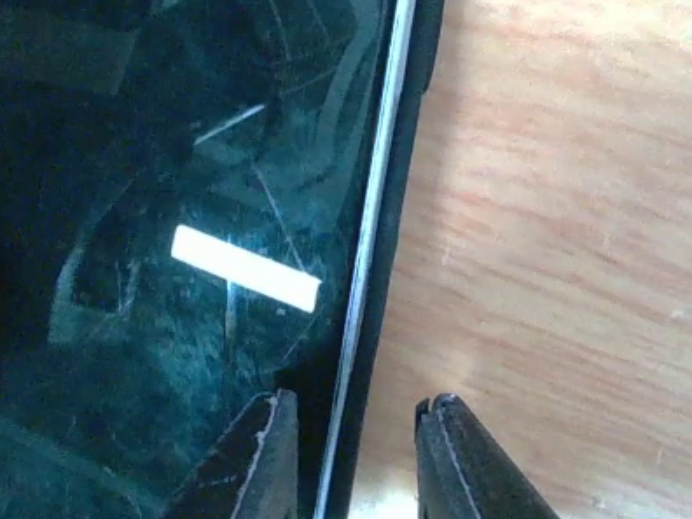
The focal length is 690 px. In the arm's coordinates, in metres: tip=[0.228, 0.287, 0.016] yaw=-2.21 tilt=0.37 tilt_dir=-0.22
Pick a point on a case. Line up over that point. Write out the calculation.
Case: pixel (411, 103)
Where the gripper would land: (365, 410)
Error right in the picture ≈ 0.006 m
Error up in the picture ≈ 0.046 m
Picture right, in the arm's axes = (cos(yaw), sin(yaw)) = (cos(-2.21), sin(-2.21)) = (-0.597, -0.803)
Picture up, in the arm's axes = (-sin(yaw), cos(yaw)) = (0.803, -0.597)
Move = error right × picture right + error up × picture up = 0.006 × (-0.597, -0.803) + 0.046 × (0.803, -0.597) = (0.033, -0.032) m
Target = tip + move = (0.228, 0.287) + (0.033, -0.032) = (0.261, 0.255) m
Length of the move = √(0.033² + (-0.032)²) = 0.046 m
Lined up before the move (within 0.02 m)? 0.046 ≥ 0.02, so no
